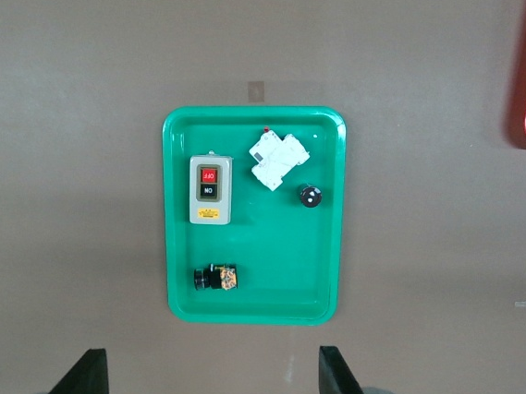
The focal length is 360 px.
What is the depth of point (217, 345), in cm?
60.7
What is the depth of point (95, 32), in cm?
52.2
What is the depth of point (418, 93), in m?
0.512
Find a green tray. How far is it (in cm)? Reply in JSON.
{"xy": [283, 244], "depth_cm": 56.7}
